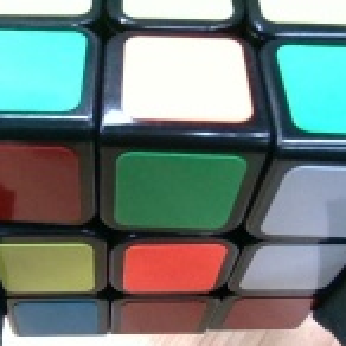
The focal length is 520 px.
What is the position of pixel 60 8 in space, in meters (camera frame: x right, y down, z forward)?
(-0.014, -0.021, 0.065)

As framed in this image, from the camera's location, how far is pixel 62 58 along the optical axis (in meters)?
0.059

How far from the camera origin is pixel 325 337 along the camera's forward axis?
0.584ft

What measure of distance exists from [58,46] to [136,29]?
1.0 centimetres

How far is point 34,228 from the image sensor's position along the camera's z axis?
0.224ft

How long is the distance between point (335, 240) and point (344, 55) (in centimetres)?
2.5

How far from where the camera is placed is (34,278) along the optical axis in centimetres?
7.8

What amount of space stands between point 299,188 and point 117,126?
2.3 centimetres

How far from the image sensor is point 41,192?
61 millimetres

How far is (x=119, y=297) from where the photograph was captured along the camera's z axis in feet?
0.281

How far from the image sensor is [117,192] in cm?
6.1

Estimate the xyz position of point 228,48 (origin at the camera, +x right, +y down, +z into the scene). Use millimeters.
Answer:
(6, -15, 63)

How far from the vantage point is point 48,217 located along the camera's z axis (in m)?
0.065

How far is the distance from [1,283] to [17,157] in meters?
0.033

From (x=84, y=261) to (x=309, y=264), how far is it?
0.109 ft

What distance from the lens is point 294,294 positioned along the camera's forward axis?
0.283ft

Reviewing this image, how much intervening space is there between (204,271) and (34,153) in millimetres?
35

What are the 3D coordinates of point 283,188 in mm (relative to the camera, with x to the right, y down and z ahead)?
(12, 2, 61)
